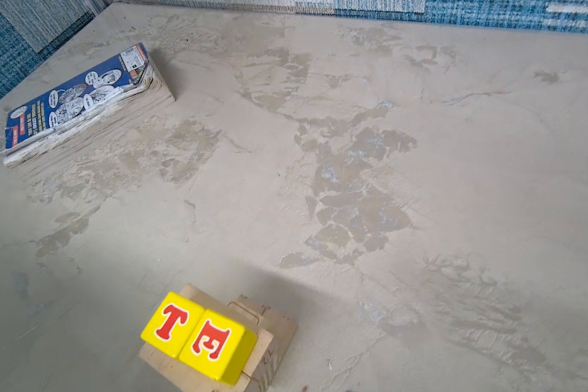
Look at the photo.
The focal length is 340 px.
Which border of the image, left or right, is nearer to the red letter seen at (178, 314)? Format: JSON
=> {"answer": "left"}
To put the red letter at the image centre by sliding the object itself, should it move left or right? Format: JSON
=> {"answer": "right"}
